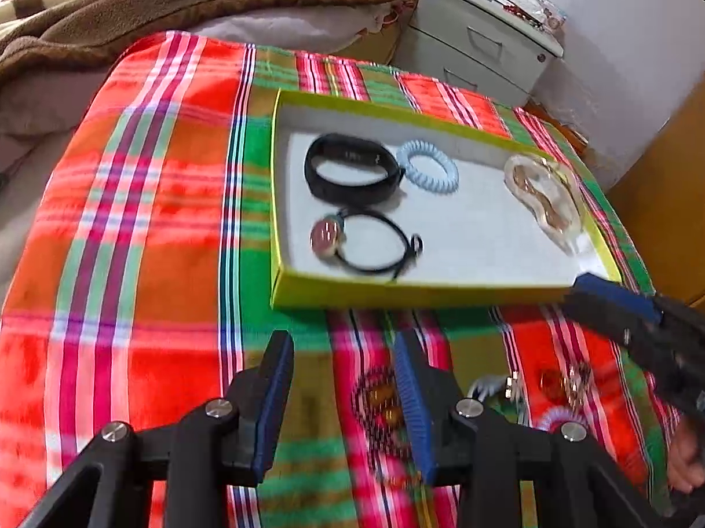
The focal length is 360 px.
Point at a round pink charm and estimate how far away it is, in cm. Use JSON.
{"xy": [325, 233], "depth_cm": 18.6}
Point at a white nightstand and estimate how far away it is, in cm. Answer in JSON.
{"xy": [461, 39], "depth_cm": 76.9}
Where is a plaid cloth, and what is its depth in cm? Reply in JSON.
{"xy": [139, 300], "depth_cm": 14.6}
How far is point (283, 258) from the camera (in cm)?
18.5
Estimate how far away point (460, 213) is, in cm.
25.0
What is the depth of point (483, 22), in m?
0.711
